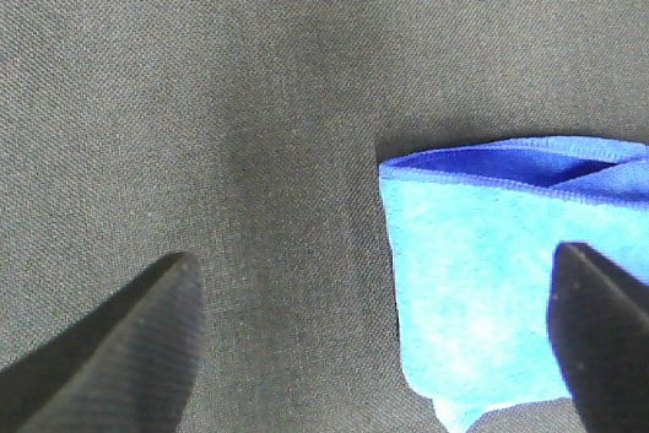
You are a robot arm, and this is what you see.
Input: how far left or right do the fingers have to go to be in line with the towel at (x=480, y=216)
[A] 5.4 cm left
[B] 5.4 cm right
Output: [B] 5.4 cm right
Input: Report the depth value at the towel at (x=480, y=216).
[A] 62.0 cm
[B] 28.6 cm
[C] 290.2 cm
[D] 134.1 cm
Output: [B] 28.6 cm
